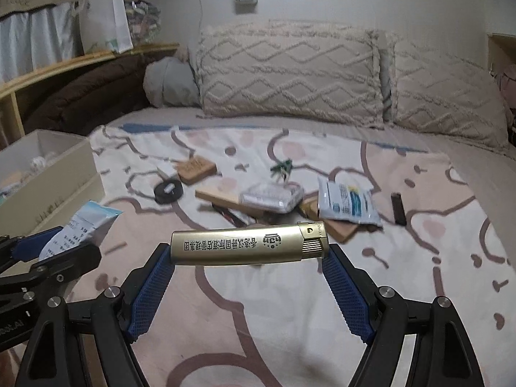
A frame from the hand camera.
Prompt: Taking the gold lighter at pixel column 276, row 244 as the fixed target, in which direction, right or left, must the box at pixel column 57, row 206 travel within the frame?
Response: right

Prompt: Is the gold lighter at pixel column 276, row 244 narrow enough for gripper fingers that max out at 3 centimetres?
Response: yes

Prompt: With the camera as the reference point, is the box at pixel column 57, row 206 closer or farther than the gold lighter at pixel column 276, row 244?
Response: farther

